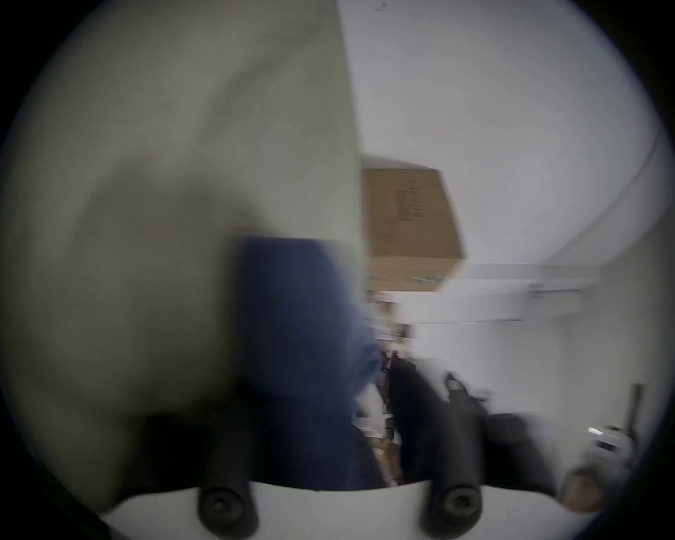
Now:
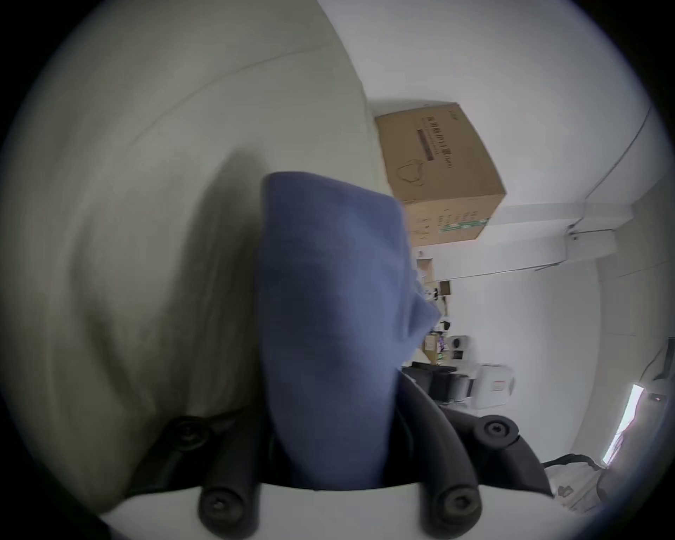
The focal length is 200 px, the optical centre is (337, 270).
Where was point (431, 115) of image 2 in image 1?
[414, 178]
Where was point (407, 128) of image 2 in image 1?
[390, 188]
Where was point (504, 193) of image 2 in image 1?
[466, 258]
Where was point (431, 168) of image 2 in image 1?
[404, 227]
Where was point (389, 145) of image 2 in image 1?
[372, 200]
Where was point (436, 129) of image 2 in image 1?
[415, 192]
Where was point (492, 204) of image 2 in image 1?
[454, 265]
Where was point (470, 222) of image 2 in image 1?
[432, 277]
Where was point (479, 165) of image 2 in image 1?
[445, 230]
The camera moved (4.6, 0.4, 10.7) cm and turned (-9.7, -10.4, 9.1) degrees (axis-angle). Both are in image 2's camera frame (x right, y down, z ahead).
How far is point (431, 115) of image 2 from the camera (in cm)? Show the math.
Match in image 1: (414, 178)
Lens distortion: too large to triangulate
Estimated depth ≈ 74.2 cm
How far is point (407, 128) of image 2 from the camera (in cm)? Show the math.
Match in image 1: (390, 188)
Lens distortion: too large to triangulate
Estimated depth ≈ 77.9 cm
